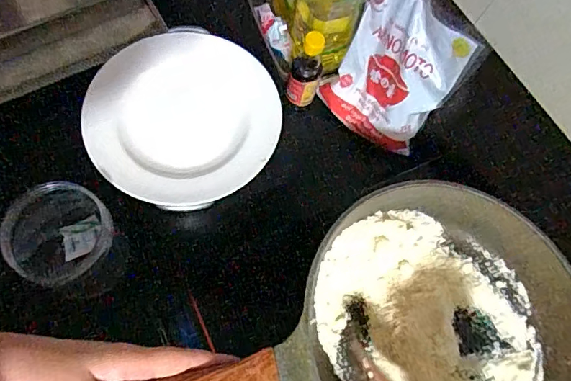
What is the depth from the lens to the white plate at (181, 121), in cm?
51.6
